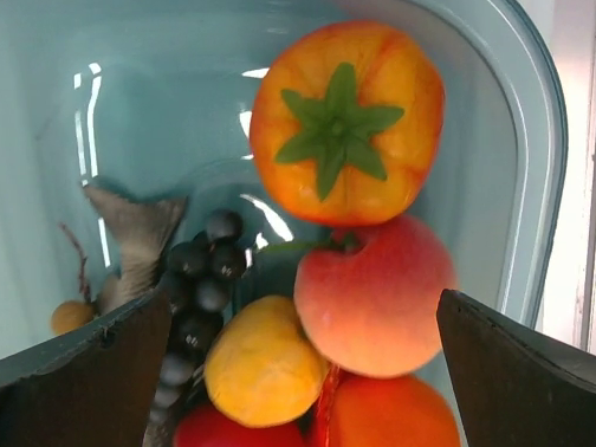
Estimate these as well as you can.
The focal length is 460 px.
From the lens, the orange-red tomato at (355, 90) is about 15.6cm away.
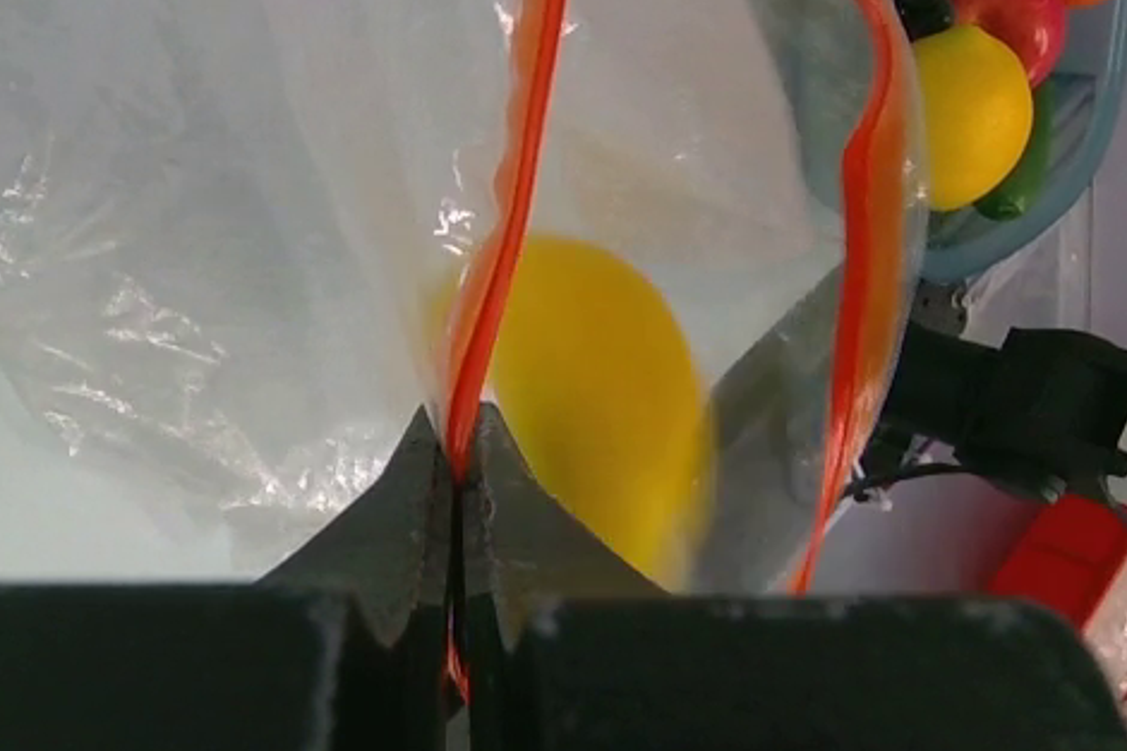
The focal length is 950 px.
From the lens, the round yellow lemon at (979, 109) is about 40.0cm away.
